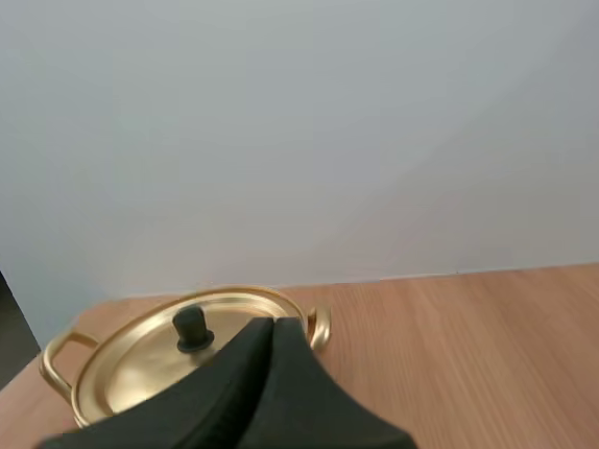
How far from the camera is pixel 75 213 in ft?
1.666

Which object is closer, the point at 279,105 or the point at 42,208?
the point at 279,105

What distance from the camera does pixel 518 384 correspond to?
295mm

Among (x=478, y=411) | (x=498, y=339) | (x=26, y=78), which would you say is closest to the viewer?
(x=478, y=411)

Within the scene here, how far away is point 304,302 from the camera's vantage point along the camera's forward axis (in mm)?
447

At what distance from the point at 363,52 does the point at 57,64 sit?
313 millimetres

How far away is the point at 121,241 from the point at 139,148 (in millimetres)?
129

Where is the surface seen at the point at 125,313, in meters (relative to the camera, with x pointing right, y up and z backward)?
(-0.207, -0.107, -0.491)

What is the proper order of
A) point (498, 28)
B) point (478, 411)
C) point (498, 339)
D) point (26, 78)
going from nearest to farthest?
point (478, 411), point (498, 339), point (498, 28), point (26, 78)

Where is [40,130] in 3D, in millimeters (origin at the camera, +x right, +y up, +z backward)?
(-287, 105, -463)

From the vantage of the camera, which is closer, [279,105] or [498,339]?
[498,339]

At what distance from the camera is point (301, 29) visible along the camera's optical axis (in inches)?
15.73

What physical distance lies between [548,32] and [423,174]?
18.2cm

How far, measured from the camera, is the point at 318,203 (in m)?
0.480

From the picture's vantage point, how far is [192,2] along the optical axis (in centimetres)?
39.5

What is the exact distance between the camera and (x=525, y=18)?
0.381m

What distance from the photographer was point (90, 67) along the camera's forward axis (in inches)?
16.88

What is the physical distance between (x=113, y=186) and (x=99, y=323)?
0.159m

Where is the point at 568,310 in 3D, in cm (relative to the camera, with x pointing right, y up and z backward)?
(25.2, -8.1, -36.4)

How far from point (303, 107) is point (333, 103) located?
0.032 metres

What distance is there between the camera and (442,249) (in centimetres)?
49.2

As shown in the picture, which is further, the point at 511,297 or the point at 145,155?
the point at 145,155

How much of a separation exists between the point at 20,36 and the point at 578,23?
550 millimetres
